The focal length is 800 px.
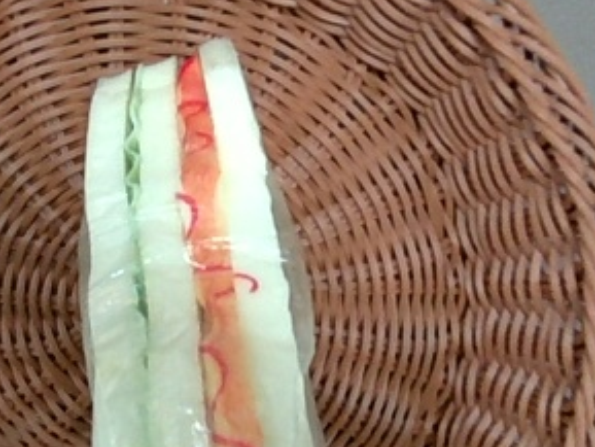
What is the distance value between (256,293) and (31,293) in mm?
114

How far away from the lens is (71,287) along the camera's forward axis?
27.0 cm

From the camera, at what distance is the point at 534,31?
0.230m

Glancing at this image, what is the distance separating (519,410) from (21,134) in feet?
0.609

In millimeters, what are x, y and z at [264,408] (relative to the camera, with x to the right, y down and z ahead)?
(-8, 41, 176)

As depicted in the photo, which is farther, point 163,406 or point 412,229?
point 412,229

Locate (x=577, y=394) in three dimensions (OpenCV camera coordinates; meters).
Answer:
(0.082, 0.050, 0.243)

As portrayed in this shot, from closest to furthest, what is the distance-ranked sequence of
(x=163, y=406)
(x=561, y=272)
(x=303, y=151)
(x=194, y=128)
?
(x=163, y=406) → (x=194, y=128) → (x=561, y=272) → (x=303, y=151)

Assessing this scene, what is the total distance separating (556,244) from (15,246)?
175mm

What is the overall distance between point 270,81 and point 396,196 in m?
0.058

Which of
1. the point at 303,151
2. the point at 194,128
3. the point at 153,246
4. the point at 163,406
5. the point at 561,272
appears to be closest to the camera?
the point at 163,406

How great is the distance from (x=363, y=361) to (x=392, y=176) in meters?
0.064

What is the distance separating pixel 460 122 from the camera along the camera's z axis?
0.858 feet

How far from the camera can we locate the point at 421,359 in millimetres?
282

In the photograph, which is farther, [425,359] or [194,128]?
[425,359]

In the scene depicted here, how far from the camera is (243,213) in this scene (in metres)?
0.201

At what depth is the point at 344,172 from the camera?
0.886ft

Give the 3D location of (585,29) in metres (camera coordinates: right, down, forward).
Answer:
(0.102, -0.069, 0.291)

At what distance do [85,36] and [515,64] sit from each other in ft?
0.444

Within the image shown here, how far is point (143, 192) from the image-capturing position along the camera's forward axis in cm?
20.9

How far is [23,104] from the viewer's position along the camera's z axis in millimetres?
260

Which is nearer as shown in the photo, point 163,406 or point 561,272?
point 163,406

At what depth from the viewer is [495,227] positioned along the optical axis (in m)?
0.266
